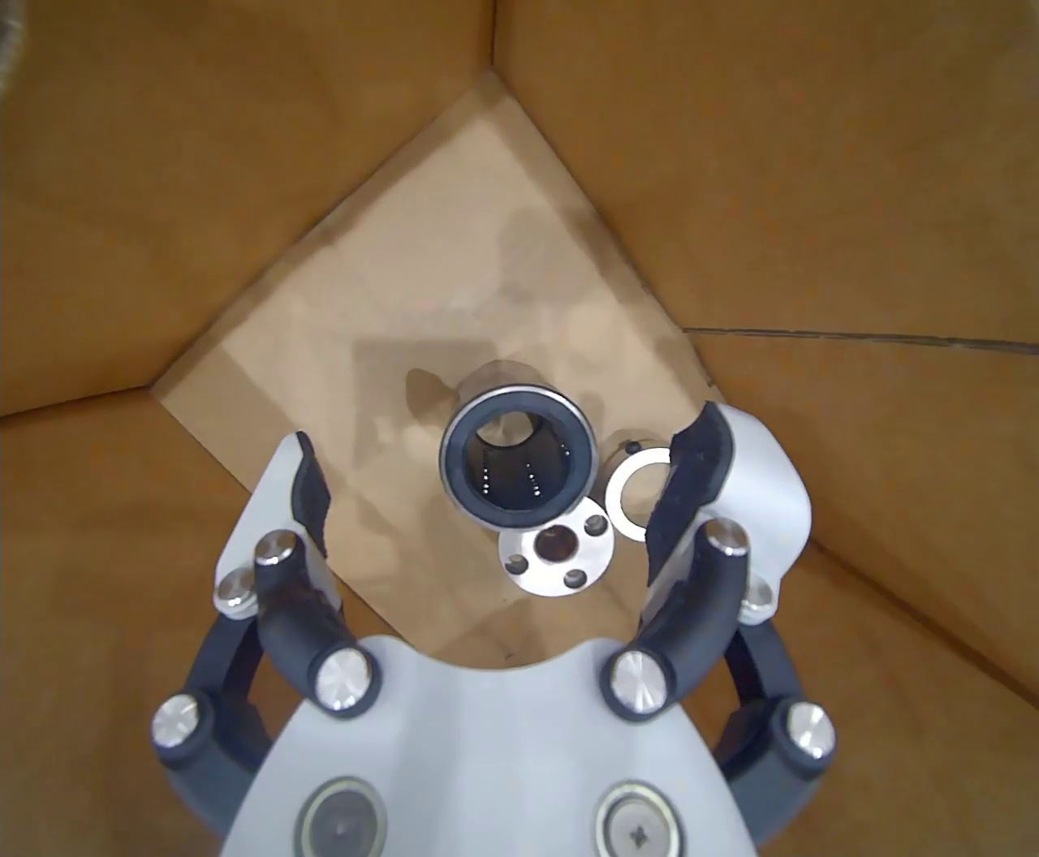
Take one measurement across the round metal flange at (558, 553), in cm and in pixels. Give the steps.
Actual size ≈ 5.4 cm
Endpoints: (508, 574), (613, 532)
Apparent size = √((613 − 508)² + (574 − 532)²) = 113 px
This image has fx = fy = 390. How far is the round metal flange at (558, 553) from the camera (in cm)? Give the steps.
Distance = focal length × actual size / apparent size = 390 × 5.4 / 113 = 18.6 cm
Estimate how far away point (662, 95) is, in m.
0.093
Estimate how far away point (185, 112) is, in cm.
8.1
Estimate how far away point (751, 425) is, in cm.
9.0
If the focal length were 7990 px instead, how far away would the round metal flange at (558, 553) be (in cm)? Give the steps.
Distance = focal length × actual size / apparent size = 7990 × 5.4 / 113 = 381.8 cm
